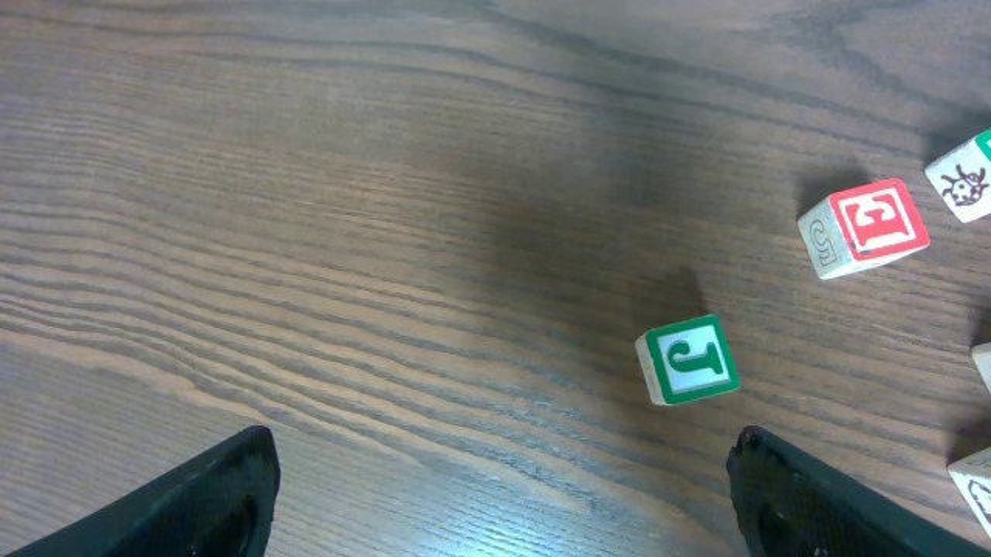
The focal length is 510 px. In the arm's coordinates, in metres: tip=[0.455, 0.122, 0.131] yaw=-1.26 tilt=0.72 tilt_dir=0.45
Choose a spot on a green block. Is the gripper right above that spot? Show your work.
Green block: pixel (683, 348)
Going straight down, the gripper lands at: (531, 431)
Offset right in the image ≈ 0.061 m
Offset up in the image ≈ 0.033 m
Image right, in the arm's axes = (cos(yaw), sin(yaw)) = (cos(-1.26), sin(-1.26)) = (0.306, -0.952)
Image up, in the arm's axes = (-sin(yaw), cos(yaw)) = (0.952, 0.306)
Move = offset right × image right + offset up × image up = 0.061 × (0.306, -0.952) + 0.033 × (0.952, 0.306) = (0.050, -0.048) m
Goal = tip + move = (0.455, 0.122) + (0.050, -0.048) = (0.505, 0.074) m
Distance to move = √(0.050² + (-0.048)²) = 0.069 m
Lined up (within 0.02 m)? 0.069 ≥ 0.02, so no
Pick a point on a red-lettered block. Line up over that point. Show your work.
Red-lettered block: pixel (861, 229)
Going straight down, the gripper lands at: (531, 431)
Offset right in the image ≈ 0.133 m
Offset up in the image ≈ 0.080 m
Image right, in the arm's axes = (cos(yaw), sin(yaw)) = (cos(-1.26), sin(-1.26)) = (0.306, -0.952)
Image up, in the arm's axes = (-sin(yaw), cos(yaw)) = (0.952, 0.306)
Move = offset right × image right + offset up × image up = 0.133 × (0.306, -0.952) + 0.080 × (0.952, 0.306) = (0.117, -0.102) m
Goal = tip + move = (0.455, 0.122) + (0.117, -0.102) = (0.572, 0.020) m
Distance to move = √(0.117² + (-0.102)²) = 0.155 m
Lined up before moving (within 0.02 m)? 0.155 ≥ 0.02, so no
